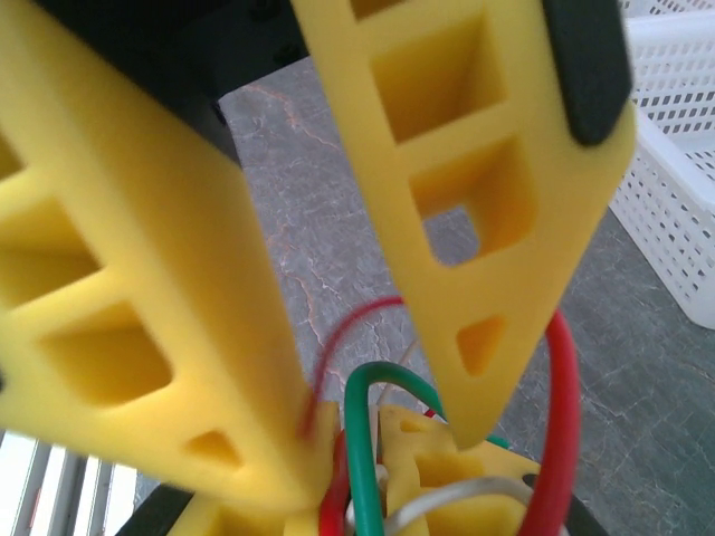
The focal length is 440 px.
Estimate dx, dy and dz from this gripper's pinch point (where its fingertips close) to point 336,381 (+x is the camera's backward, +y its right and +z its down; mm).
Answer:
(-183, -16, 39)

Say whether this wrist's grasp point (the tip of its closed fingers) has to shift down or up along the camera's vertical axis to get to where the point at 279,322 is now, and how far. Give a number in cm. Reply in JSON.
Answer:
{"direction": "up", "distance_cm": 2.6}

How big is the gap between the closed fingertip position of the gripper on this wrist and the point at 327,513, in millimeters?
37

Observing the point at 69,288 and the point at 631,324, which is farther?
the point at 631,324

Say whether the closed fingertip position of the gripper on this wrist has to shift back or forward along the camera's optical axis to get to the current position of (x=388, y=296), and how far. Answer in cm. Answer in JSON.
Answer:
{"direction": "forward", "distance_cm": 22.3}

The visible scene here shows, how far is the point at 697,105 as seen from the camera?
39.3cm

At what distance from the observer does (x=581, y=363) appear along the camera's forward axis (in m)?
0.281

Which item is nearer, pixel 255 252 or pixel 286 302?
pixel 255 252

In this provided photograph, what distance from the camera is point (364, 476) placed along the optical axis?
0.061 meters

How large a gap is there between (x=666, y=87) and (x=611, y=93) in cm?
44.1

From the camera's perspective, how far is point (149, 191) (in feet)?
0.149

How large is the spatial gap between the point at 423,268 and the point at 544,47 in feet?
0.076

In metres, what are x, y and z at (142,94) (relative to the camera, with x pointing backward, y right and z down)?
(-0.055, -0.028, -0.021)

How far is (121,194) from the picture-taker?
4.1 centimetres

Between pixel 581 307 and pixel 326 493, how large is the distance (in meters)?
0.295

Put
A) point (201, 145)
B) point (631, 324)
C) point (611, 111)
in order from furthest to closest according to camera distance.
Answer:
1. point (631, 324)
2. point (201, 145)
3. point (611, 111)

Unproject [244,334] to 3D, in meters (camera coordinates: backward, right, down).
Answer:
(-0.054, -0.015, 0.009)

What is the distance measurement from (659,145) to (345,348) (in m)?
0.227

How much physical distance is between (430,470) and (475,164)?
5.2 centimetres

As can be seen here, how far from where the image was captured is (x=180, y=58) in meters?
0.079

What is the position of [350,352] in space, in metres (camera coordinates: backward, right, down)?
(-0.289, -0.008, 0.058)

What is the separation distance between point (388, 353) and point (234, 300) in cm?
24.1

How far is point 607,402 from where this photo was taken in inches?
10.41

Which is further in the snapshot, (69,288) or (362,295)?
(362,295)

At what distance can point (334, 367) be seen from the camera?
0.925 feet

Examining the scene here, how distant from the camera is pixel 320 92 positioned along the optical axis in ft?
1.626

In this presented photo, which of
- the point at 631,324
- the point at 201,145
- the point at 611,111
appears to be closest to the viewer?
the point at 611,111
